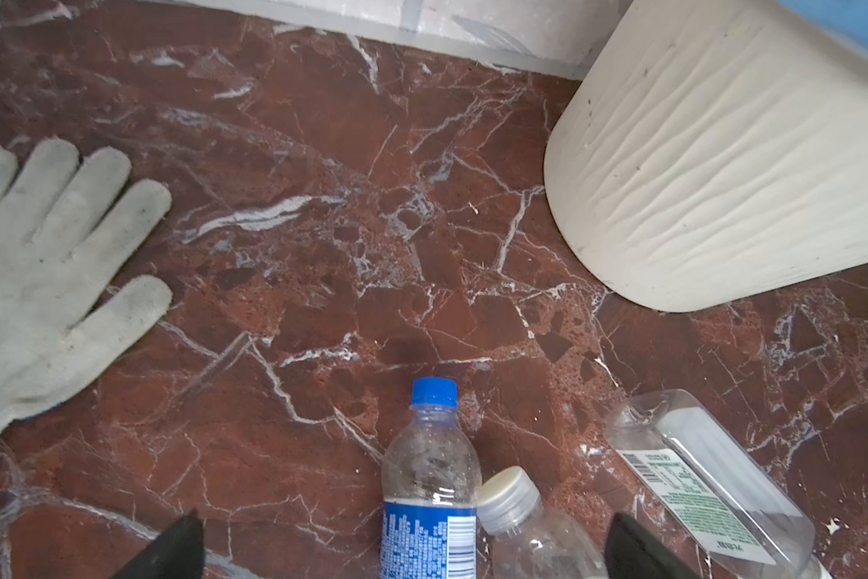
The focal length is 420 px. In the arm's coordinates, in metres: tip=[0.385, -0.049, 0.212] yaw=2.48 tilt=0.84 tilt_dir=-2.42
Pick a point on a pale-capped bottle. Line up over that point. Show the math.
Pale-capped bottle: pixel (545, 569)
Where the gripper would land: (338, 494)
Offset right in the picture ≈ 0.116 m
Offset up in the picture ≈ -0.037 m
Picture right, in the arm's axes = (cos(yaw), sin(yaw)) = (cos(2.48), sin(2.48)) = (-0.789, 0.614)
Picture up, in the arm's axes = (-sin(yaw), cos(yaw)) = (-0.614, -0.789)
Move = offset right · picture right + offset up · picture up = 0.116 · (-0.789, 0.614) + (-0.037) · (-0.614, -0.789) = (-0.069, 0.100) m
New position = tip + move = (0.385, -0.049) + (-0.069, 0.100) = (0.316, 0.051) m
Distance to move = √((-0.069)² + 0.100²) = 0.121 m
Lined up before moving (within 0.02 m)? 0.121 ≥ 0.02, so no
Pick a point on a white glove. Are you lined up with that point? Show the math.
White glove: pixel (14, 290)
Where the gripper would land: (338, 494)
Offset right in the picture ≈ -0.212 m
Offset up in the picture ≈ 0.116 m
Picture right, in the arm's axes = (cos(yaw), sin(yaw)) = (cos(2.48), sin(2.48)) = (-0.789, 0.614)
Picture up, in the arm's axes = (-sin(yaw), cos(yaw)) = (-0.614, -0.789)
Move = offset right · picture right + offset up · picture up = -0.212 · (-0.789, 0.614) + 0.116 · (-0.614, -0.789) = (0.096, -0.222) m
New position = tip + move = (0.385, -0.049) + (0.096, -0.222) = (0.481, -0.271) m
Distance to move = √(0.096² + (-0.222)²) = 0.242 m
Lined up (within 0.02 m)? 0.242 ≥ 0.02, so no
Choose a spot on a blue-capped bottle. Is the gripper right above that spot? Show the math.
Blue-capped bottle: pixel (430, 512)
Where the gripper would land: (338, 494)
Offset right in the picture ≈ 0.047 m
Offset up in the picture ≈ -0.007 m
Picture right, in the arm's axes = (cos(yaw), sin(yaw)) = (cos(2.48), sin(2.48)) = (-0.789, 0.614)
Picture up, in the arm's axes = (-sin(yaw), cos(yaw)) = (-0.614, -0.789)
Move = offset right · picture right + offset up · picture up = 0.047 · (-0.789, 0.614) + (-0.007) · (-0.614, -0.789) = (-0.033, 0.034) m
New position = tip + move = (0.385, -0.049) + (-0.033, 0.034) = (0.352, -0.015) m
Distance to move = √((-0.033)² + 0.034²) = 0.047 m
Lined up (within 0.02 m)? 0.047 ≥ 0.02, so no
